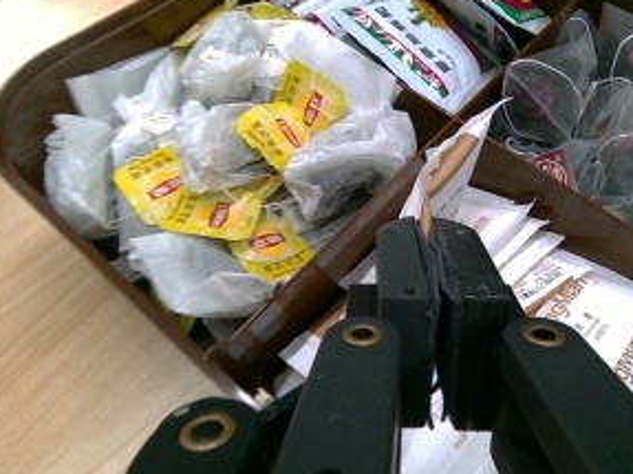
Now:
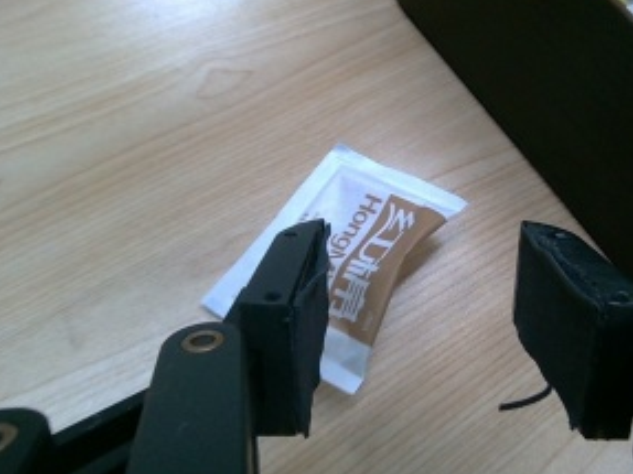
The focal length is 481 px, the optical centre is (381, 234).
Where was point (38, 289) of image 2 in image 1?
out of view
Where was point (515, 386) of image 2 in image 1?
out of view
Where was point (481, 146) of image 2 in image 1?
[178, 385]
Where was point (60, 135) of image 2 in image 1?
out of view
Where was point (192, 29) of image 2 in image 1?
out of view
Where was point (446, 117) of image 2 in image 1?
[141, 366]
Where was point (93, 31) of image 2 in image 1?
out of view
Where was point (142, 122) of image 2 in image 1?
out of view
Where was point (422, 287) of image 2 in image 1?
out of view
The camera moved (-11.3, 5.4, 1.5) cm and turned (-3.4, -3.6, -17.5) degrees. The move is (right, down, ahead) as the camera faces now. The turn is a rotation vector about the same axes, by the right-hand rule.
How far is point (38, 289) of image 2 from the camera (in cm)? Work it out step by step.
Same point in image 1: out of view, so can't triangulate
Depth ≈ 12.9 cm
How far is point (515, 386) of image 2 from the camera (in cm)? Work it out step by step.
Same point in image 1: out of view, so can't triangulate
Depth ≈ 13.9 cm
